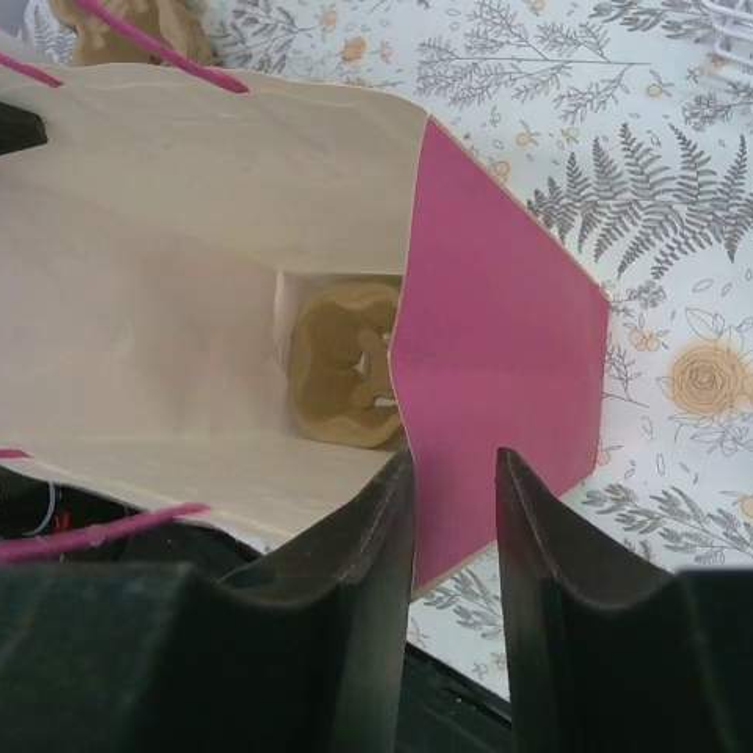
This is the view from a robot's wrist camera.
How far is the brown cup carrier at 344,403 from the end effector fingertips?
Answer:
26.3 cm.
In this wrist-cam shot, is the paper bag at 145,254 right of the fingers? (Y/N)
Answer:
N.
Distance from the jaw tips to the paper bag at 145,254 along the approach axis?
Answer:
15.9 cm.
